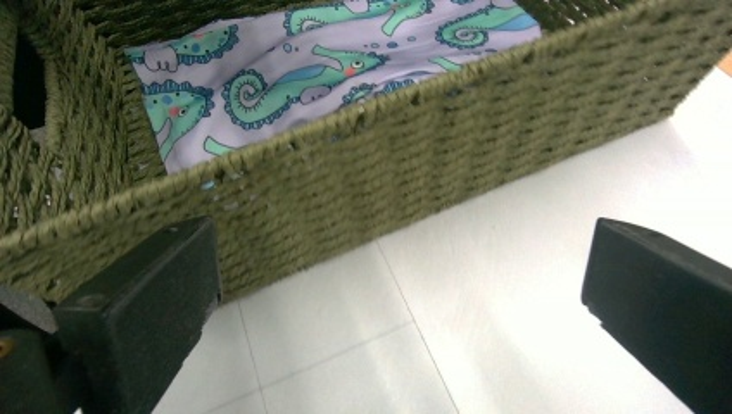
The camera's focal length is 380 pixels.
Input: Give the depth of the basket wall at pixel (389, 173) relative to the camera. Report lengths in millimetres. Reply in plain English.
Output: In this image, the depth of the basket wall at pixel (389, 173) is roughly 181 millimetres.
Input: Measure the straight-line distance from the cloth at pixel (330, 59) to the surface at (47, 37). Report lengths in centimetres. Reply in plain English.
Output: The straight-line distance between the cloth at pixel (330, 59) and the surface at (47, 37) is 18.0 centimetres.
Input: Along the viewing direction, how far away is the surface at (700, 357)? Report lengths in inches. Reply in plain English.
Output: The surface at (700, 357) lies at roughly 2.6 inches from the camera.
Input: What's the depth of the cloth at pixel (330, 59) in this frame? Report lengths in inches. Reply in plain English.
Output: The distance between the lens and the cloth at pixel (330, 59) is 10.9 inches.
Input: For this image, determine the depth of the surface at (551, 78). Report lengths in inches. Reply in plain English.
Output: From where the picture was taken, the surface at (551, 78) is about 6.6 inches away.
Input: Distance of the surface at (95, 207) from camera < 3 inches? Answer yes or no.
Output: no
